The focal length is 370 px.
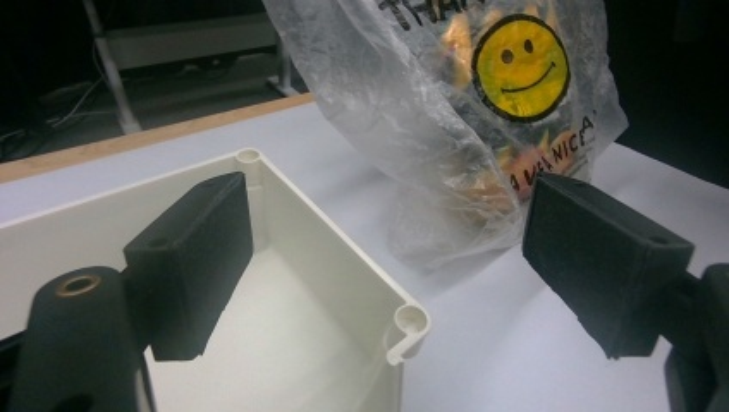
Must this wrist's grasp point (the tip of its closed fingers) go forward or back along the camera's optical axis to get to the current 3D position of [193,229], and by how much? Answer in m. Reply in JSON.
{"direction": "back", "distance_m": 0.034}

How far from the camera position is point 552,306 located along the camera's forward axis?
0.303 meters

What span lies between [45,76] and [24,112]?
0.406 metres

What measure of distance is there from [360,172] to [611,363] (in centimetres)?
27.9

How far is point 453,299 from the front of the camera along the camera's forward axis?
299 millimetres

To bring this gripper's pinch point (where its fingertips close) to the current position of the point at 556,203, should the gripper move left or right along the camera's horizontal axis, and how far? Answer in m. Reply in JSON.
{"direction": "right", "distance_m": 0.042}

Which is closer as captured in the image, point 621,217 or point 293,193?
point 621,217

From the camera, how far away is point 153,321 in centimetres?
7.2

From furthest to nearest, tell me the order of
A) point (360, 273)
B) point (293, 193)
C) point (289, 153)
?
point (289, 153)
point (293, 193)
point (360, 273)

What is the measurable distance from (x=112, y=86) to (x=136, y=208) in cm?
155.4

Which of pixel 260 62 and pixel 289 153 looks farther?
pixel 260 62

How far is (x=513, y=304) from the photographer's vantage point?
11.84 inches

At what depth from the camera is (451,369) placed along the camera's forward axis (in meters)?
0.254

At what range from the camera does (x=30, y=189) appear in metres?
0.343

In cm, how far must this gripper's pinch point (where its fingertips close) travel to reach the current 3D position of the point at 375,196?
27.7

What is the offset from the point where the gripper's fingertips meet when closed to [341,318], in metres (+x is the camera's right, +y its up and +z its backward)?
(-0.021, -0.083, -0.151)

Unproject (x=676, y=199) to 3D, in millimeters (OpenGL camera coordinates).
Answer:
(365, 7, -433)

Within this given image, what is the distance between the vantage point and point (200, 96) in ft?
6.115

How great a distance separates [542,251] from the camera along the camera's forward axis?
0.097m

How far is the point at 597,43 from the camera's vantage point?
1.084ft

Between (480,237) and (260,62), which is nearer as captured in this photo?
(480,237)

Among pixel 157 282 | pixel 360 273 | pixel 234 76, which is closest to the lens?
pixel 157 282

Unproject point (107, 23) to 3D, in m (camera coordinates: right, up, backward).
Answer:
(-1.087, 0.775, -1.563)

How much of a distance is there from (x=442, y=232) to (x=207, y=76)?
2.121 m

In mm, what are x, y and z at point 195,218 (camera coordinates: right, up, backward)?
(-35, -3, -77)

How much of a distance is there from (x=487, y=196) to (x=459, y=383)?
126mm

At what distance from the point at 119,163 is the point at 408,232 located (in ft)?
1.003
